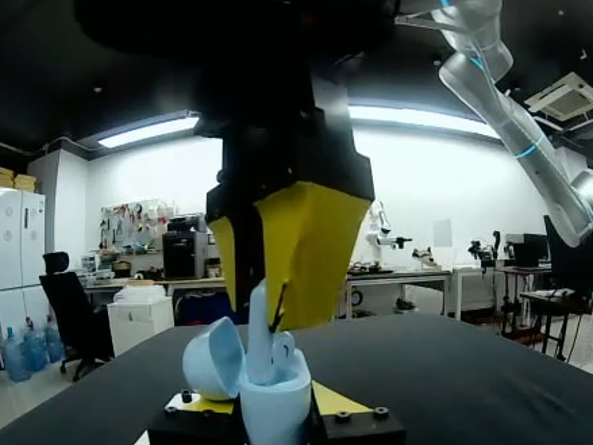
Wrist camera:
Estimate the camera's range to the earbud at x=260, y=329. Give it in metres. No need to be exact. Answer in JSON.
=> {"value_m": 0.1}
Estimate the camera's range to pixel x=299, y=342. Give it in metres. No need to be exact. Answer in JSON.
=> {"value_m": 0.5}
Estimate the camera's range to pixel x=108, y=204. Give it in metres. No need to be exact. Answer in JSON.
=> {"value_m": 3.2}
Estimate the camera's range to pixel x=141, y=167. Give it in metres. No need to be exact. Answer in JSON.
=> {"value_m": 3.3}
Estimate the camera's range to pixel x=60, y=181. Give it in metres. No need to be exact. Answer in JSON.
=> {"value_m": 2.7}
